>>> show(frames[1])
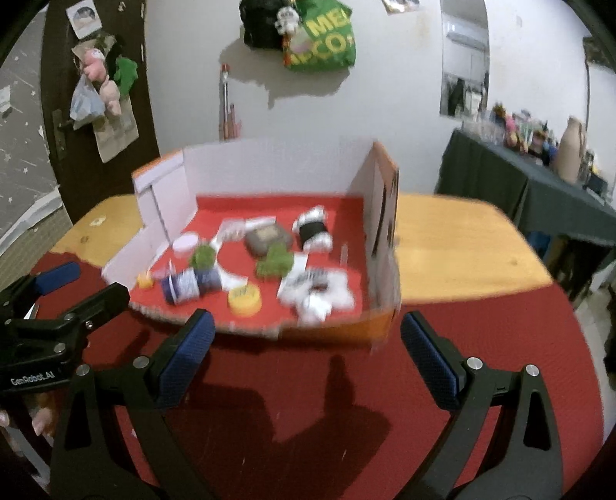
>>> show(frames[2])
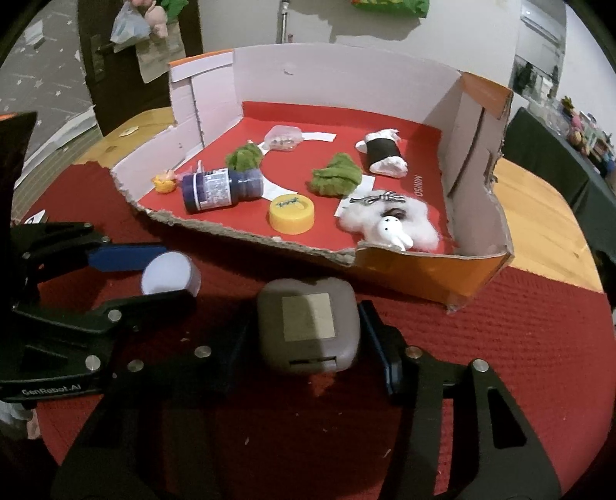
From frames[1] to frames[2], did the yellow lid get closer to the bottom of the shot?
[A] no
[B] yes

[A] no

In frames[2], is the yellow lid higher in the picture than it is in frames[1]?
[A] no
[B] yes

[B] yes

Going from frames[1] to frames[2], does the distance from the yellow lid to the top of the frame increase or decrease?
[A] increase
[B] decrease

[B] decrease

